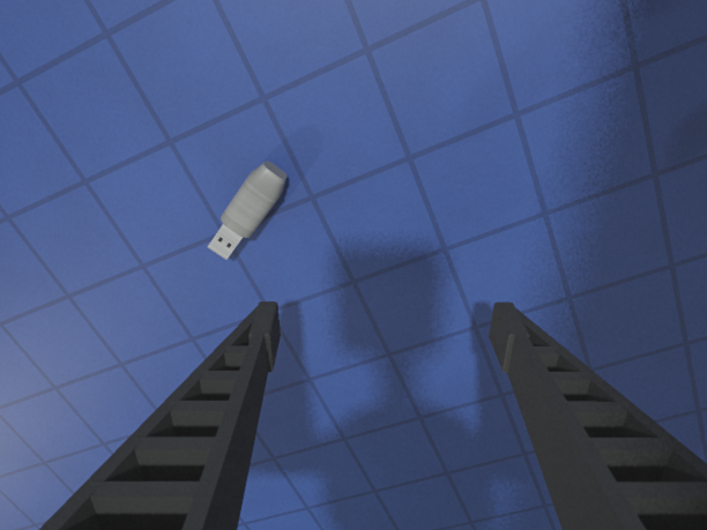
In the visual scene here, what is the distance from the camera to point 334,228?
0.597 feet

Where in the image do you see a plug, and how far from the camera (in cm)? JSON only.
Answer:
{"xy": [248, 207], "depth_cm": 16.9}

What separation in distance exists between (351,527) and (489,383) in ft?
0.366

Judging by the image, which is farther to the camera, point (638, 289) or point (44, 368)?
point (44, 368)

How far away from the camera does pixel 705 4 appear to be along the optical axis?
0.472 ft

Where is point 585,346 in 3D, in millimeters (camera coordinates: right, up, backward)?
(92, -32, -198)

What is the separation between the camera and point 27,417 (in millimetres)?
234

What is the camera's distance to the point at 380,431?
0.738 feet

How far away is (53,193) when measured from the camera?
183 mm

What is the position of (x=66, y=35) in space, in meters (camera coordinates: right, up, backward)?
(-0.090, 0.072, -0.158)

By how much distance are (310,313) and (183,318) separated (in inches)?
2.05

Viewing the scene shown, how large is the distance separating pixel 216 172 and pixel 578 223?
0.418ft

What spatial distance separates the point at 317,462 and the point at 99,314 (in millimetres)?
117

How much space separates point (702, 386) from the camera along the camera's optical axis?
203 mm

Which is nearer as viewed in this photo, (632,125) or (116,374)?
(632,125)

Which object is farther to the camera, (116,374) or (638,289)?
(116,374)

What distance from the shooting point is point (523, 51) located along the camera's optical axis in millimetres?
152

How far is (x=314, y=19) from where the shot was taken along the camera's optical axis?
0.499ft
